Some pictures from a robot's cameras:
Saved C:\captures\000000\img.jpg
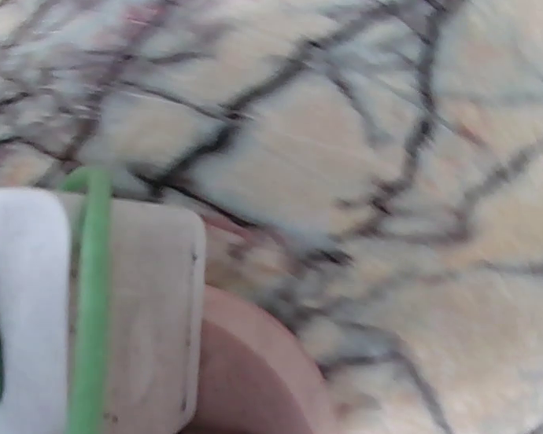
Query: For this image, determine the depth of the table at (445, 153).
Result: 17.7 centimeters
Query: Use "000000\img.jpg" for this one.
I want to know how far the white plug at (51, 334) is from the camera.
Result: 7.2 centimeters
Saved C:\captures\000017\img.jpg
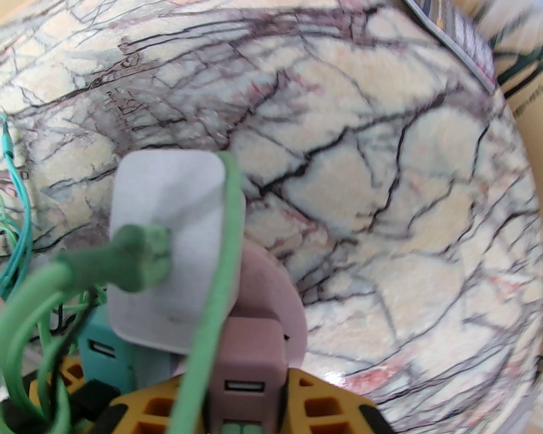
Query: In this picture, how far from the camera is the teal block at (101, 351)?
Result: 8.5 centimeters
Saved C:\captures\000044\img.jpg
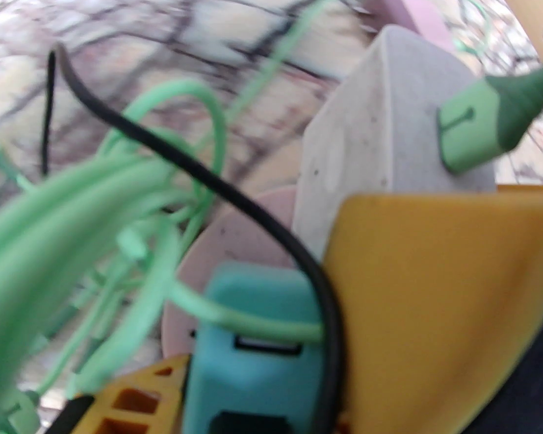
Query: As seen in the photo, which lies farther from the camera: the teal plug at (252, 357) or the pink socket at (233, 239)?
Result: the pink socket
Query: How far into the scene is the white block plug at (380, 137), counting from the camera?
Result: 5.6 centimeters
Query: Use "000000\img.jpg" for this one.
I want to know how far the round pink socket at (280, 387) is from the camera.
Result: 11.7 centimeters
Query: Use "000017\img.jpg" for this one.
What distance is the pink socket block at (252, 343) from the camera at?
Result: 8.2 centimeters
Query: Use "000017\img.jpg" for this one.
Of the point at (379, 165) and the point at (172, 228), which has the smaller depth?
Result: the point at (172, 228)
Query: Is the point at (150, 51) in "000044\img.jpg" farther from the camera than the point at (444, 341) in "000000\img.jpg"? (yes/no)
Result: no
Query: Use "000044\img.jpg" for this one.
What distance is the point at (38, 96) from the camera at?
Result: 11.1 centimeters
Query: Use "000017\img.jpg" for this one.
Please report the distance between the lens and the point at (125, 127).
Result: 17.7 centimeters
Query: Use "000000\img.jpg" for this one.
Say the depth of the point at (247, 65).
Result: 18.8 centimeters
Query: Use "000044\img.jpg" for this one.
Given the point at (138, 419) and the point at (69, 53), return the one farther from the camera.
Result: the point at (69, 53)
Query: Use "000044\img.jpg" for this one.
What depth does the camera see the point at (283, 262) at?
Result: 10.8 centimeters
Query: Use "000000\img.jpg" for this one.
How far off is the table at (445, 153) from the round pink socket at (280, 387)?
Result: 10.5 centimeters
